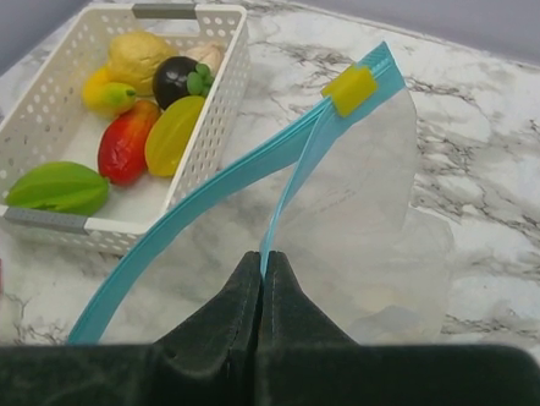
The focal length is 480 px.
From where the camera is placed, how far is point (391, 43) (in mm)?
584

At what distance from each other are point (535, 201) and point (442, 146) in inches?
4.06

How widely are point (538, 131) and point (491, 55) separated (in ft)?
0.40

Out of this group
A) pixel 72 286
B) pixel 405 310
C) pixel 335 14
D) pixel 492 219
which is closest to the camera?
pixel 405 310

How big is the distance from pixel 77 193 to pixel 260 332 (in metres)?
0.43

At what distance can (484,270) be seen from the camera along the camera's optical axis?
1.329 ft

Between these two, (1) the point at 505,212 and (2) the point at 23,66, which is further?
(2) the point at 23,66

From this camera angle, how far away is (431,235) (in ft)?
1.41

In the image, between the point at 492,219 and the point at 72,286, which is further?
the point at 72,286

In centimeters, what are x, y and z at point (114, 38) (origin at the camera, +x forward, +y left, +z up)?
(55.5, 17.9, 18.9)

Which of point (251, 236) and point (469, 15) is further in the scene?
point (469, 15)

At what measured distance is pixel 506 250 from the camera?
41.2 centimetres

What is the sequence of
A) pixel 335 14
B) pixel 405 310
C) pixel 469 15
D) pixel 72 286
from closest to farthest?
pixel 405 310 < pixel 72 286 < pixel 469 15 < pixel 335 14

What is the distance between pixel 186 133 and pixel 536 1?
0.39 m

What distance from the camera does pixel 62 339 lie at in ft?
1.42

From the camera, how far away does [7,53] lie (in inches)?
28.31

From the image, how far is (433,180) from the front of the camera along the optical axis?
0.46m

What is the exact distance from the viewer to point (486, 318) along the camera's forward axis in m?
0.38

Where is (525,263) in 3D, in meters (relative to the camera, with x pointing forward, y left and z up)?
(0.402, -0.220, -0.052)

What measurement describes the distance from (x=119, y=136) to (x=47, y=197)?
0.299 feet

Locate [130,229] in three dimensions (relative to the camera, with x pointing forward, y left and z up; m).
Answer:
(0.385, 0.111, -0.021)

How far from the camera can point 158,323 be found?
0.43 meters

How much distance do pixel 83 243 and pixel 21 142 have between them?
0.442ft
